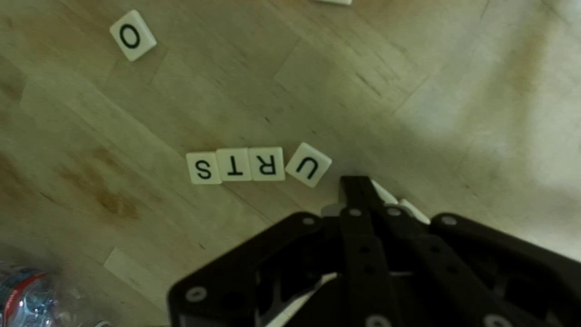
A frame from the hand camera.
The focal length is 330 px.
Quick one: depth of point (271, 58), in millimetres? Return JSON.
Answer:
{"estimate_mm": 161}
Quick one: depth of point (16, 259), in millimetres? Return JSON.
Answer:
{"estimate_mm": 259}
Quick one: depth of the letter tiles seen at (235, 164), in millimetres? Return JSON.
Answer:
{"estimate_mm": 182}
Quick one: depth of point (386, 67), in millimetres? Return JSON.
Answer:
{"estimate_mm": 151}
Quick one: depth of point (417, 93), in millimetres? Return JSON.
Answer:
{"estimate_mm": 153}
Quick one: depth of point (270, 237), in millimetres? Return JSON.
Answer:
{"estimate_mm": 110}
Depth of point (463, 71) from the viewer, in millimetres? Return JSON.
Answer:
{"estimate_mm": 145}
